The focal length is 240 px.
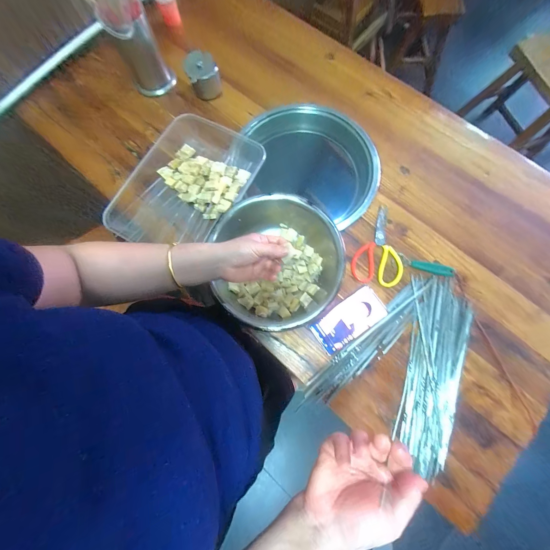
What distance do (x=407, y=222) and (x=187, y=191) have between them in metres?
0.536

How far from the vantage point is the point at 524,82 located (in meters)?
1.263

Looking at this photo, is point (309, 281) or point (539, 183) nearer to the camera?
point (309, 281)

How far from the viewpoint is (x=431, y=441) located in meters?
0.464

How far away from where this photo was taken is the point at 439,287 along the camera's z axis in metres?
0.538

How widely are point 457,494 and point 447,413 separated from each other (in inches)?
5.60

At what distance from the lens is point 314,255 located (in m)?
0.552

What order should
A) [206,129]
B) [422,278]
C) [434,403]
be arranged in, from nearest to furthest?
[434,403], [422,278], [206,129]

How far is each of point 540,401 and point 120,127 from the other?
1.198m

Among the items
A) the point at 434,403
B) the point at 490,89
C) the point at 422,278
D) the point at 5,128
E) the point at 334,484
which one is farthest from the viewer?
the point at 490,89

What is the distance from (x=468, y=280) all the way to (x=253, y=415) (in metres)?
0.548

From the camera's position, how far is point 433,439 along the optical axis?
0.464 m

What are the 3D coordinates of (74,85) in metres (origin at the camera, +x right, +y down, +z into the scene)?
(-0.580, -0.547, 0.689)

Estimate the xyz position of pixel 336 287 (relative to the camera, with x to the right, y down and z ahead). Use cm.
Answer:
(11.5, 2.3, 44.3)

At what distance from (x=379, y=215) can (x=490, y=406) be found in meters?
0.460

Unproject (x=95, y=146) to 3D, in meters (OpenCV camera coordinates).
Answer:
(-0.499, -0.358, 0.663)

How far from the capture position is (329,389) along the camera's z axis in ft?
1.638

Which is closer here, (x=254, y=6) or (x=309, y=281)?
(x=309, y=281)

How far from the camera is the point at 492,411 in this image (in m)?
0.481

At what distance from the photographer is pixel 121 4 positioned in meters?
0.540

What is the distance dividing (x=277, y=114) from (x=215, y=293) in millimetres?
517

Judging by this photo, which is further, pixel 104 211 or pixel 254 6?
pixel 254 6

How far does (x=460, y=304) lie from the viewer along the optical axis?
0.529 m
